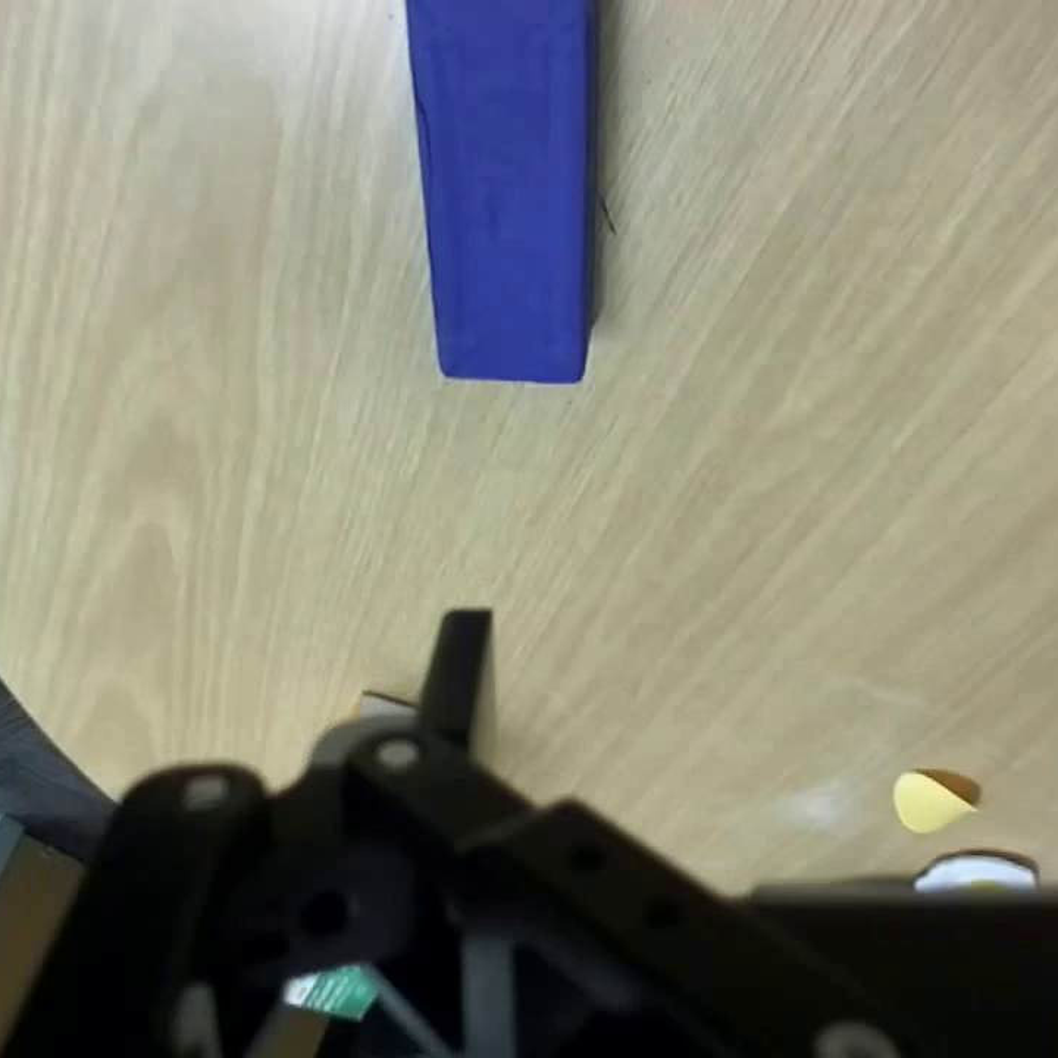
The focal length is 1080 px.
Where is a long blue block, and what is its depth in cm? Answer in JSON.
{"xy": [512, 193], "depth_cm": 32.7}
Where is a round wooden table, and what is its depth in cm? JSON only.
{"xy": [146, 369], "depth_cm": 40.3}
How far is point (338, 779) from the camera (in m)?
0.12
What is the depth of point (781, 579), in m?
0.47
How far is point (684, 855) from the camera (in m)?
0.63
